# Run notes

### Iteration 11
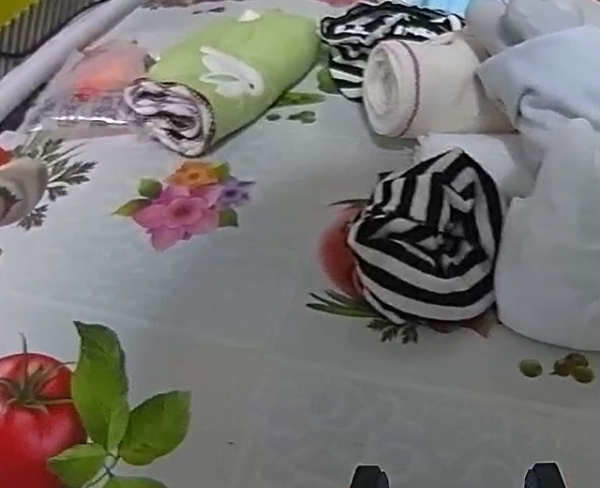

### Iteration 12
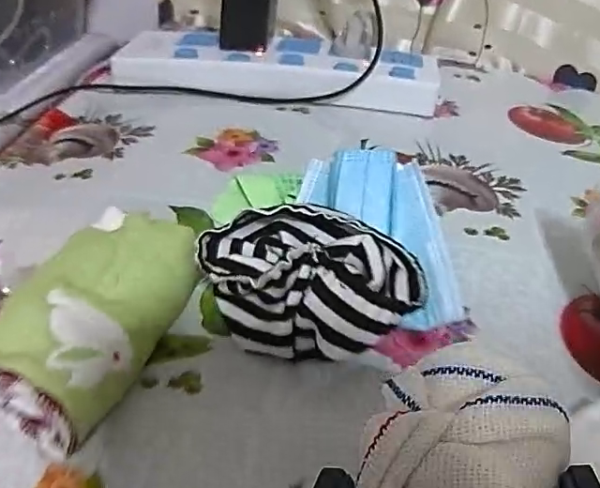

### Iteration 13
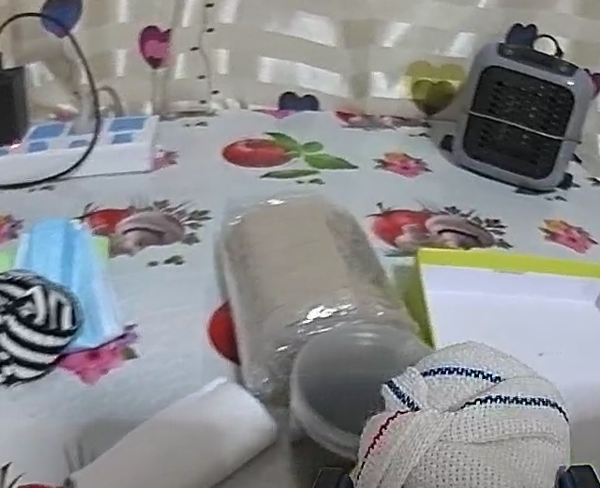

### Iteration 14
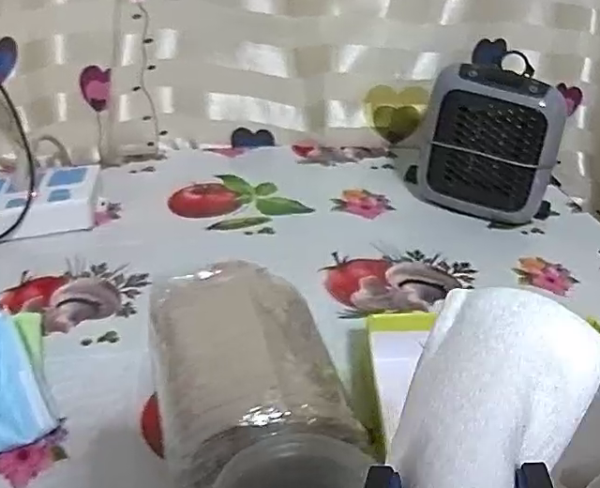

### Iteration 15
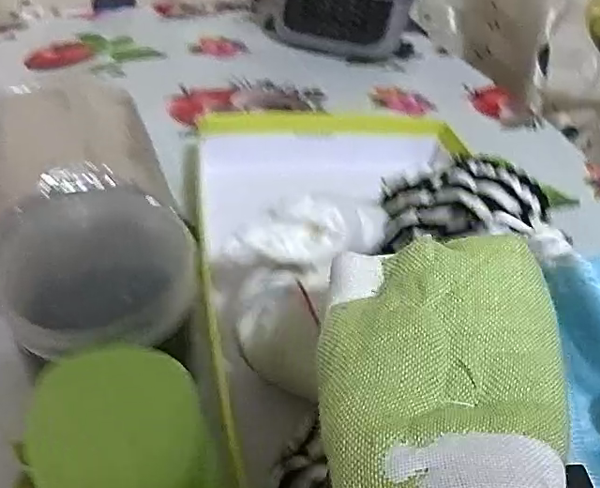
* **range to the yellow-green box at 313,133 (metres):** 0.334
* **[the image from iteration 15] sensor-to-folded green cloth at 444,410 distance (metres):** 0.094
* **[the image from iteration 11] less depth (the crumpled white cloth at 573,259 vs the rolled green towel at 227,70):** crumpled white cloth
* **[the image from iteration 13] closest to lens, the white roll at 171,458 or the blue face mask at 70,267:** white roll
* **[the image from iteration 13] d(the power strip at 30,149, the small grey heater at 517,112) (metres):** 0.454
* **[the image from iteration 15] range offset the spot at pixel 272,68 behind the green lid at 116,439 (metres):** 0.335
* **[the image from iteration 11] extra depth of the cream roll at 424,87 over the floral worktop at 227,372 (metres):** 0.043
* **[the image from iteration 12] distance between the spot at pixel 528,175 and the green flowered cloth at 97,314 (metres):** 0.288
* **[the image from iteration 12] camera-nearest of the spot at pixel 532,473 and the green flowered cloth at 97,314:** spot at pixel 532,473
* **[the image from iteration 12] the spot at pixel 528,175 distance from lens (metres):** 0.367
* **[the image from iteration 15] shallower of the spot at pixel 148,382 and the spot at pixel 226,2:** spot at pixel 148,382
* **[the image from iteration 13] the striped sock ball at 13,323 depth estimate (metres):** 0.283
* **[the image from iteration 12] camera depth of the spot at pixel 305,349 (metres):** 0.219
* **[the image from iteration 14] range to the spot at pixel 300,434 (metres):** 0.219
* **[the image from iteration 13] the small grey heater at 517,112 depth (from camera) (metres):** 0.509
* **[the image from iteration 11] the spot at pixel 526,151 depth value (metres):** 0.212
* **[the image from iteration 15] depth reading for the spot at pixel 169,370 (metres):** 0.151
